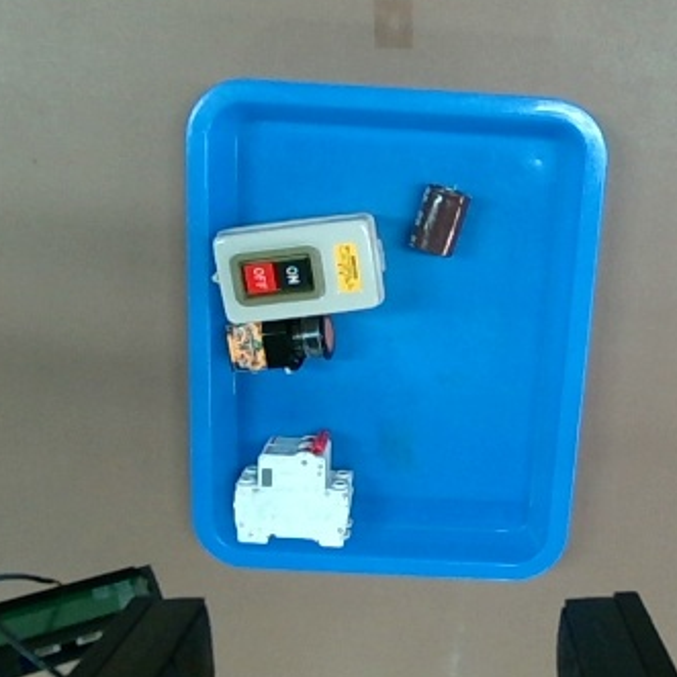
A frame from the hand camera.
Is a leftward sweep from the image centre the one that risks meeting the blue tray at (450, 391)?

no

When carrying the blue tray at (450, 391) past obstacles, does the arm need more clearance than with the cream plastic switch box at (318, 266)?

yes

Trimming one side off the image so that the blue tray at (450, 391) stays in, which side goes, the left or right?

left

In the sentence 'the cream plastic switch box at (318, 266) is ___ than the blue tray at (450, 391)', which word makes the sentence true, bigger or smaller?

smaller

